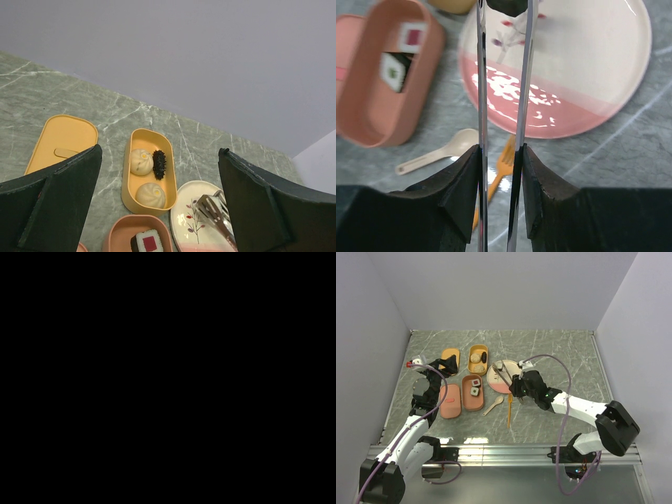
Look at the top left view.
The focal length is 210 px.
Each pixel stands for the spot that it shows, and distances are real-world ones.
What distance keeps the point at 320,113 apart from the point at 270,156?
0.761ft

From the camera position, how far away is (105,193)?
0.375m

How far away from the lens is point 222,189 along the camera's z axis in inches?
21.24

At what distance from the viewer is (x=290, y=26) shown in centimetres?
51.2

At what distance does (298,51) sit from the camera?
1.845ft

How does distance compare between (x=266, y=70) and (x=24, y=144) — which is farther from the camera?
(x=266, y=70)

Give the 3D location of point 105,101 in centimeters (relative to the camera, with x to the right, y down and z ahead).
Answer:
(-16.4, -6.8, 54.2)

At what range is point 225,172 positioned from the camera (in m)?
0.131

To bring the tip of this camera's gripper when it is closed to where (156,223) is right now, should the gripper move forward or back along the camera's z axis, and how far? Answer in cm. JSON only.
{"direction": "forward", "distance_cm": 19.8}

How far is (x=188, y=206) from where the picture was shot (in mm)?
439

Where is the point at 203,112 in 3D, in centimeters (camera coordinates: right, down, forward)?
(11.8, -4.9, 68.3)

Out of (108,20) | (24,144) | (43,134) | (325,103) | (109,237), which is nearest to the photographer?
(109,237)

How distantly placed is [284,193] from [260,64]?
594 mm

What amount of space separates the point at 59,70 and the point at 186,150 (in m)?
0.399

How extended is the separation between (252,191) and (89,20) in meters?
0.506

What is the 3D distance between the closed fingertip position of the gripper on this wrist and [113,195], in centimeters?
27.3

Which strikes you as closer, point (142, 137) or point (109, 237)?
point (109, 237)

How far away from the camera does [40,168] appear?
34.5cm

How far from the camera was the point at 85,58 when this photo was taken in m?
0.521

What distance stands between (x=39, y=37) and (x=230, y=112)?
58.0 cm

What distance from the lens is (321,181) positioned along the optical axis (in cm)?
78.9

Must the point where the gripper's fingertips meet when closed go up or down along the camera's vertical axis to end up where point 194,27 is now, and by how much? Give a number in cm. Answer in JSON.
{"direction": "up", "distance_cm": 26.0}

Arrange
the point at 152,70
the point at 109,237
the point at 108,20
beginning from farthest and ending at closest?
the point at 152,70 > the point at 108,20 > the point at 109,237

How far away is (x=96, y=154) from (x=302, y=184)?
0.885m

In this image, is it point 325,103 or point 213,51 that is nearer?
point 213,51

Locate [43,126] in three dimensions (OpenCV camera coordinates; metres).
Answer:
(-0.244, -0.002, 0.403)

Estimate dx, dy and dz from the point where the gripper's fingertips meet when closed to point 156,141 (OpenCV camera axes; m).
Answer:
(-0.020, 0.017, 0.355)
